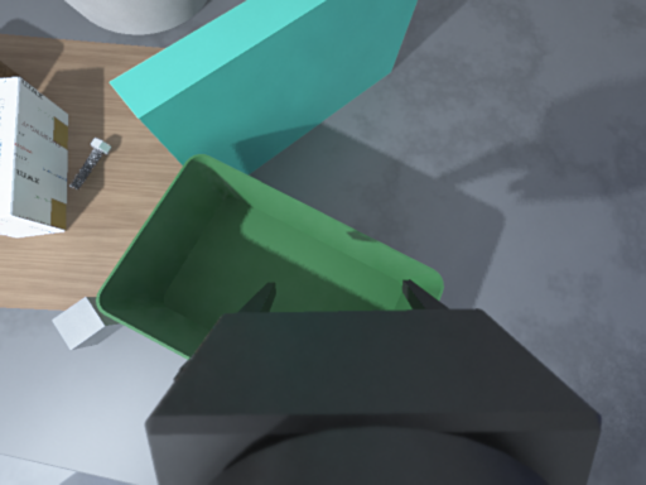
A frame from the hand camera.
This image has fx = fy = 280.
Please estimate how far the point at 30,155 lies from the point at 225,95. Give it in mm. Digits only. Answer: 173
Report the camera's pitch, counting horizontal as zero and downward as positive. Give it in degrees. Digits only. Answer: 78
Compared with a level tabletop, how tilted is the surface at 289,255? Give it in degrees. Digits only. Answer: 0
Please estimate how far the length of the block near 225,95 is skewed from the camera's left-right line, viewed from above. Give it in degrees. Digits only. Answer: 40
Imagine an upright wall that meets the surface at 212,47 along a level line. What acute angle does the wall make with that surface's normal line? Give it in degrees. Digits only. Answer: 0
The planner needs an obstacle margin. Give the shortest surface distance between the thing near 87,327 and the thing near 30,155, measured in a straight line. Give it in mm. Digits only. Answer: 69
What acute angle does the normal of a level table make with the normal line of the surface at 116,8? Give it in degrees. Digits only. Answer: 77
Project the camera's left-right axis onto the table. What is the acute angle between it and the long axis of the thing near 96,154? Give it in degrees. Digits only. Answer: 67
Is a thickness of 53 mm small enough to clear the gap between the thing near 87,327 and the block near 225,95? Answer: Yes.
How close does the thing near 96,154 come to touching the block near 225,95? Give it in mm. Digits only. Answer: 77
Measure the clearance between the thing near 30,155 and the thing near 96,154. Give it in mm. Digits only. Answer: 7
